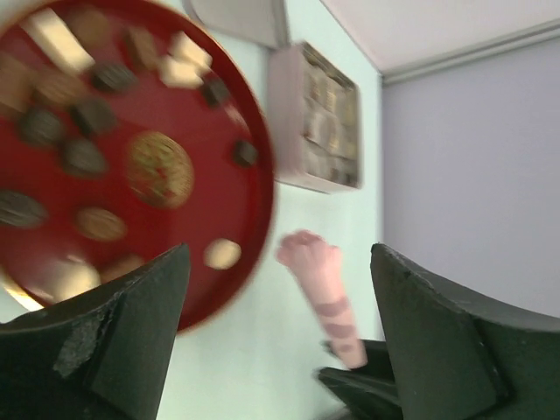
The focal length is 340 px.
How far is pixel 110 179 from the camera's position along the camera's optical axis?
0.930ft

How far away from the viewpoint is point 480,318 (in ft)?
0.228

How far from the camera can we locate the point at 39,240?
0.240 meters

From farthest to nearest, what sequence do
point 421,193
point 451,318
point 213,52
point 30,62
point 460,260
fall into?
1. point 421,193
2. point 460,260
3. point 213,52
4. point 30,62
5. point 451,318

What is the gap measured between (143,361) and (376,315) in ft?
2.301

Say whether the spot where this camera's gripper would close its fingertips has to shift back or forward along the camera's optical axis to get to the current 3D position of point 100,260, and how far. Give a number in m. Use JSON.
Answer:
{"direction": "forward", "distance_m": 0.123}

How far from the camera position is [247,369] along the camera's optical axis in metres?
0.408

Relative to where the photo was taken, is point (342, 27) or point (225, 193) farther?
point (342, 27)

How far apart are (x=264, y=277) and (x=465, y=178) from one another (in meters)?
0.555

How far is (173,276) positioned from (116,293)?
0.037 metres

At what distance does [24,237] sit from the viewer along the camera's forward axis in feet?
0.763

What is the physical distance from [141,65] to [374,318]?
0.635 m

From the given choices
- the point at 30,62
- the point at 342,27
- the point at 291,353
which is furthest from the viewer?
the point at 342,27

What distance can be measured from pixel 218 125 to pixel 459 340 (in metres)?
0.355

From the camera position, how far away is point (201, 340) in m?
0.356

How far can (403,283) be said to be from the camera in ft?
0.361

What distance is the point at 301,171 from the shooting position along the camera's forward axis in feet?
1.397

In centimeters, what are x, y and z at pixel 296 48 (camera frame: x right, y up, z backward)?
(1.7, 21.6, -44.6)

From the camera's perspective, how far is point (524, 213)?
26.77 inches

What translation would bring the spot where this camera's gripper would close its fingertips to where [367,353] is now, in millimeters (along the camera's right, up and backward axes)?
(62, -83, -96)

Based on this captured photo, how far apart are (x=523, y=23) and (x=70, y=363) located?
35.85 inches

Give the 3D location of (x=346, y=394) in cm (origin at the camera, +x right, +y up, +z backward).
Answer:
(4.3, -12.3, -23.1)

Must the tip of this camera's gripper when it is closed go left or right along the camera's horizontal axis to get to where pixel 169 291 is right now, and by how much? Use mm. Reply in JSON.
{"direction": "left", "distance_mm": 40}

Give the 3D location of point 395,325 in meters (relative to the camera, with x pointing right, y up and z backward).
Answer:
(0.039, -0.039, -0.118)

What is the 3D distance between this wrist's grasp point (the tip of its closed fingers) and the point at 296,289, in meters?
0.361

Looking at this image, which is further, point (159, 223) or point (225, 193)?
point (225, 193)

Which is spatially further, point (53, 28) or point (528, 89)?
point (528, 89)
